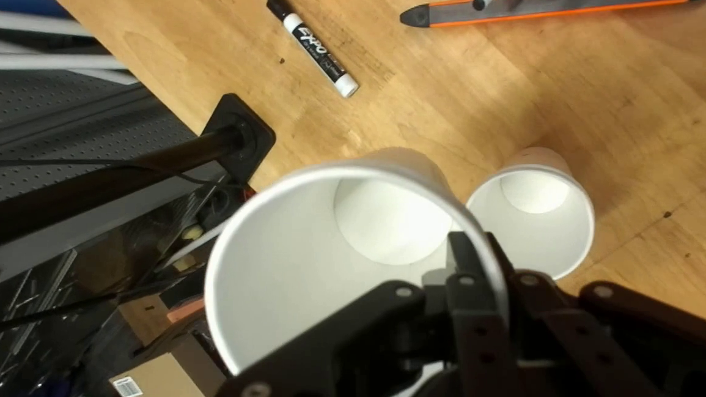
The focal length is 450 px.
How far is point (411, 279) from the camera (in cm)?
22.6
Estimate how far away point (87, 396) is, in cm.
179.2
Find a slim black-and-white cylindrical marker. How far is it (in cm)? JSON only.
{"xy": [279, 6], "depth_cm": 42.6}
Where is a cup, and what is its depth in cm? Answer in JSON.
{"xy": [532, 206], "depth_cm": 40.7}
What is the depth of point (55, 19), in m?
0.97
